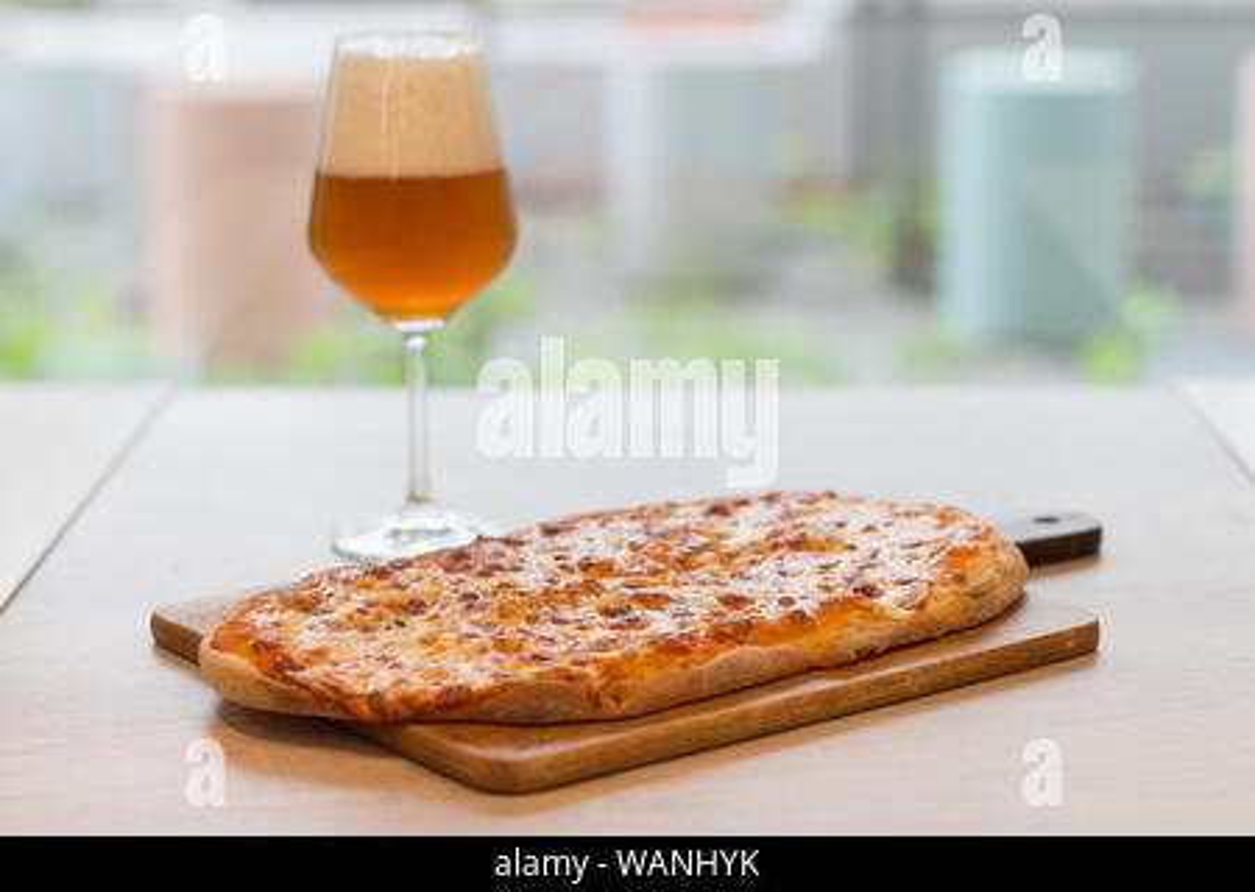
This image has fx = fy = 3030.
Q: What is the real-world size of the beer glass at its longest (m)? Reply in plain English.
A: I'd put the beer glass at 0.223 m.
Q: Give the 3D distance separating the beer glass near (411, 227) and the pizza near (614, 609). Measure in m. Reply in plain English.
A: Somewhere around 0.252 m.
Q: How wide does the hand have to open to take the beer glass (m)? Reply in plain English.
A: About 0.087 m across.
